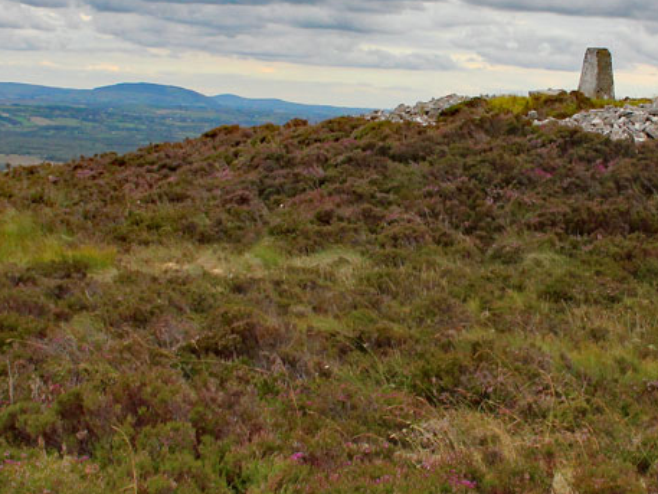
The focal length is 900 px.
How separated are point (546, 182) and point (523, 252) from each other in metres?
4.07

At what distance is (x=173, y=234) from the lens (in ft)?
54.0

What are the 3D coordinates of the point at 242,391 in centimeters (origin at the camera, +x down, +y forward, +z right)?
(123, 795, -72)

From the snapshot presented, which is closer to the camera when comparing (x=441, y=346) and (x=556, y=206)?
(x=441, y=346)

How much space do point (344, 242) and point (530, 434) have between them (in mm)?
9158

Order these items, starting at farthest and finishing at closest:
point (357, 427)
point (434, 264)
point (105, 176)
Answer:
point (105, 176), point (434, 264), point (357, 427)

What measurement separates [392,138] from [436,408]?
15331mm

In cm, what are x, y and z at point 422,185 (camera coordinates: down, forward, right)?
(-134, 1916, 204)

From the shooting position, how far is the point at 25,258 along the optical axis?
1414 cm

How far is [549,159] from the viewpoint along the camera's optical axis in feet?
64.2

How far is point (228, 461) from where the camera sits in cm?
630

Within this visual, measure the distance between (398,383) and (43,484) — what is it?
12.9 ft

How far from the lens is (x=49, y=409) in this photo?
7.08 m

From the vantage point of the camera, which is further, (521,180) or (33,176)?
(33,176)

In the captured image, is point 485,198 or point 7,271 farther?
point 485,198

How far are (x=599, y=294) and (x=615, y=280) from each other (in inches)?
38.6

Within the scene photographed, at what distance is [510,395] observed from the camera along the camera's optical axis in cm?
815

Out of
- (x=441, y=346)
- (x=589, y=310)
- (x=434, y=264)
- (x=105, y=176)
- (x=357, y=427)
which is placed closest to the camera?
(x=357, y=427)

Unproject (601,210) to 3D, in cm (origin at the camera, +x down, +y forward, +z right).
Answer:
(-67, 1623, 505)

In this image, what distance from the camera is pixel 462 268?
46.0 ft

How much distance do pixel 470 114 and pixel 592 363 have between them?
16.2 m

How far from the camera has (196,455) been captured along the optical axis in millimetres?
6533

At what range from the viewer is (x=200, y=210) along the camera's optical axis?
1818 cm
